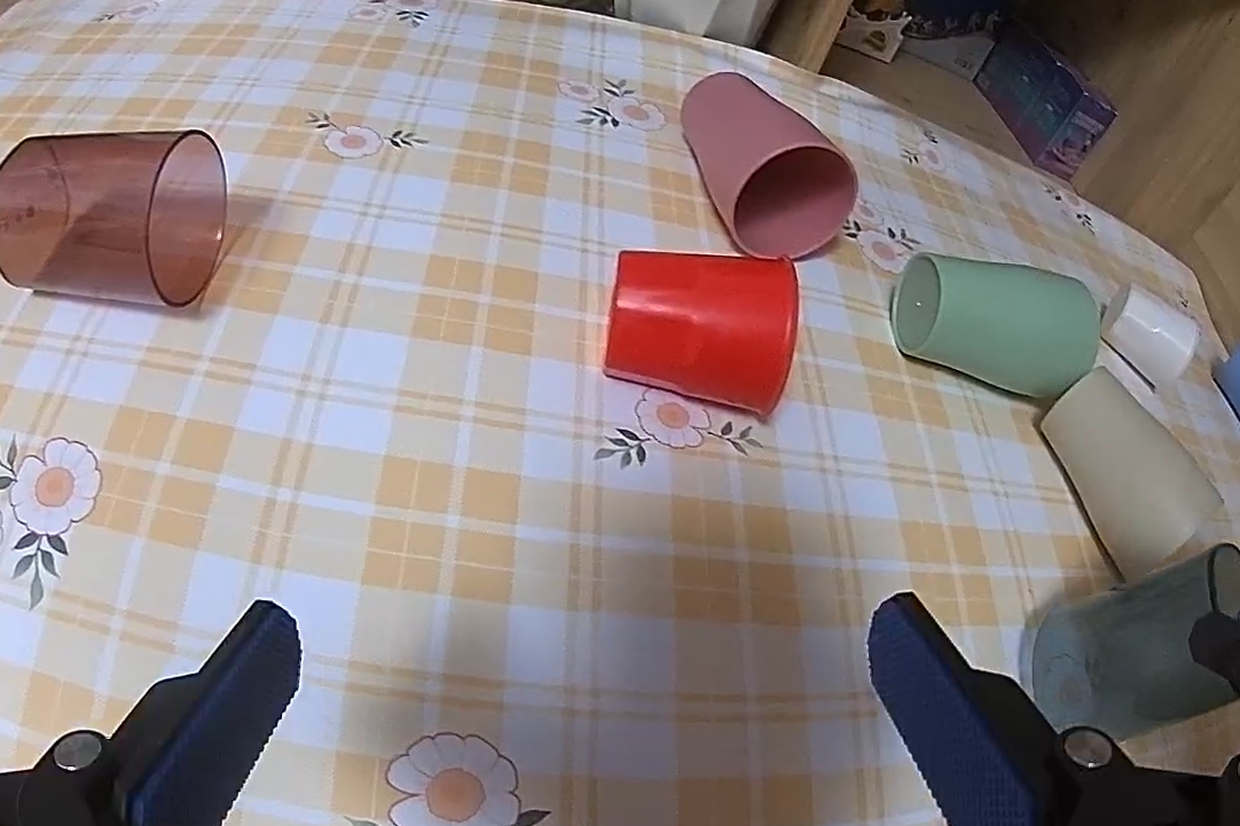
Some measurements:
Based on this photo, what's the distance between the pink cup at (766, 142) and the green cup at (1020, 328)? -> Close to 15.9 centimeters.
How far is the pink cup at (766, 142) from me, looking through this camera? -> I'd say 31.2 centimeters.
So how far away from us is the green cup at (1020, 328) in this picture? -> Estimated at 30.4 centimeters.
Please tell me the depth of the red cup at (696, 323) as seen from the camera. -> Roughly 25.0 centimeters from the viewpoint.
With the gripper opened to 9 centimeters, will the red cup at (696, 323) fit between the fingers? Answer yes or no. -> yes
